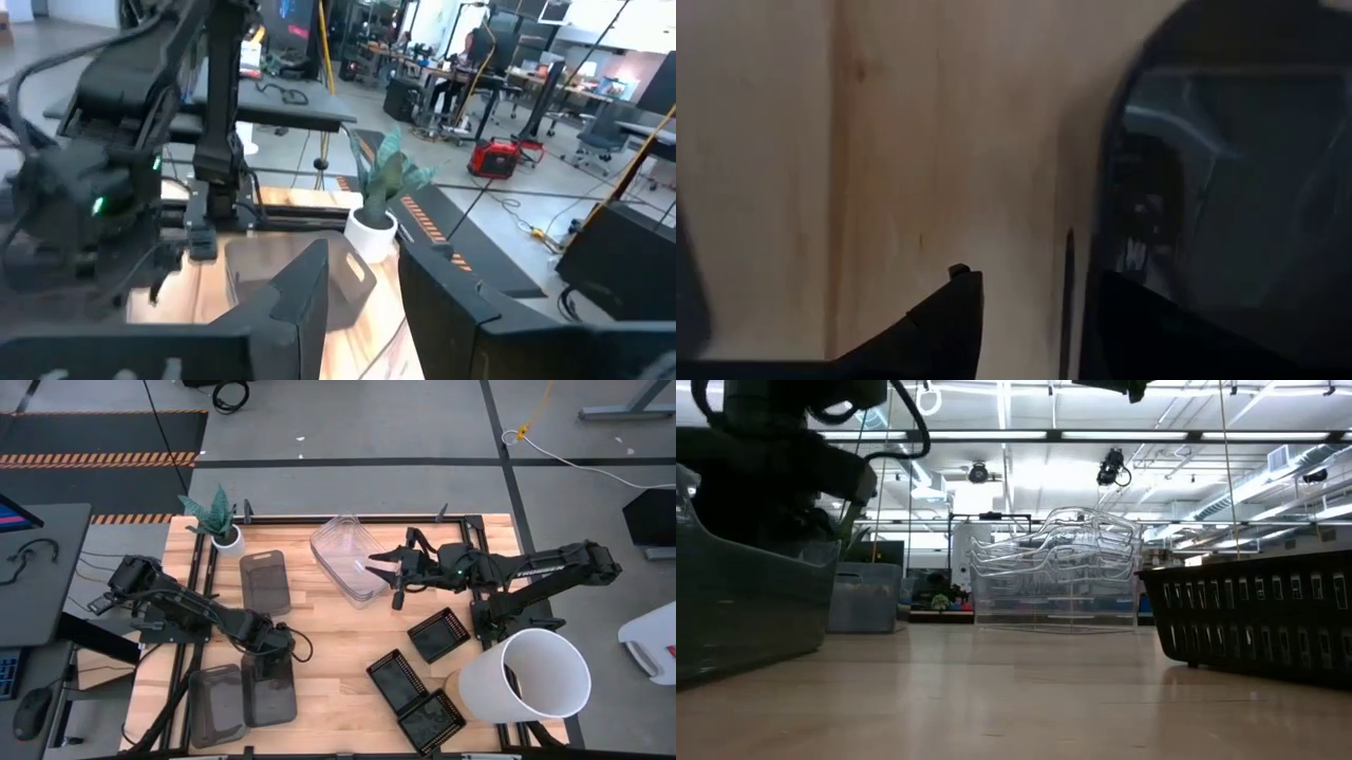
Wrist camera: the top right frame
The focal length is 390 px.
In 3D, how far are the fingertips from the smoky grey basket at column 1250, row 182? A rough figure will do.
Close to 10 cm.
